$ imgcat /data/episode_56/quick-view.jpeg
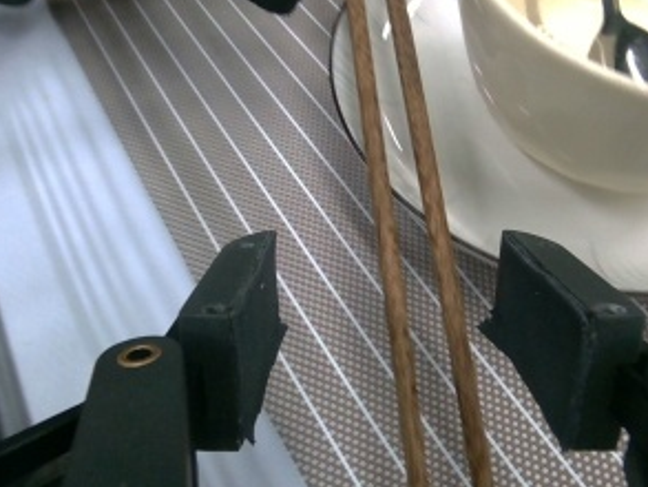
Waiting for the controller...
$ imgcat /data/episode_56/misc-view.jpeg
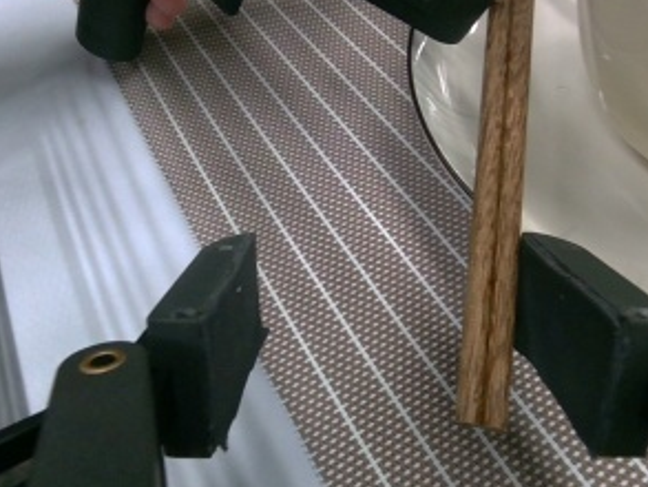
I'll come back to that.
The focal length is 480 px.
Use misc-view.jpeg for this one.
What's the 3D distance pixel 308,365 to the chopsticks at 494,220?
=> About 6.6 cm.
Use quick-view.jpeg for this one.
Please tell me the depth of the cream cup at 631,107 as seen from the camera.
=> About 9.8 cm.
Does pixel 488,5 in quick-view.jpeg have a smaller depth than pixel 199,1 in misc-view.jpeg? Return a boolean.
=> True
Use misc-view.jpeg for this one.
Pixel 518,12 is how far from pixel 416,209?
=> About 6.2 cm.
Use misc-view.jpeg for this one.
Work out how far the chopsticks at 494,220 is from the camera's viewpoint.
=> About 9.4 cm.
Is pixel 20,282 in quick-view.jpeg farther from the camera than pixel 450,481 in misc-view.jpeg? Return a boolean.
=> True
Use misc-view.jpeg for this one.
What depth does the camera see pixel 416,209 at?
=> About 14.9 cm.
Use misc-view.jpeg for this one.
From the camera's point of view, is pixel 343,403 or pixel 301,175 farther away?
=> Pixel 301,175.
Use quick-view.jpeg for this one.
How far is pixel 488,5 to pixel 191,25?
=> About 16.3 cm.
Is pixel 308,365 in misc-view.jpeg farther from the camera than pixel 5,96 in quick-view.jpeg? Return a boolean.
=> False
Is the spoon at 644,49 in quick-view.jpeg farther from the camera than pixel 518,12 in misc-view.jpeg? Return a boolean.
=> True
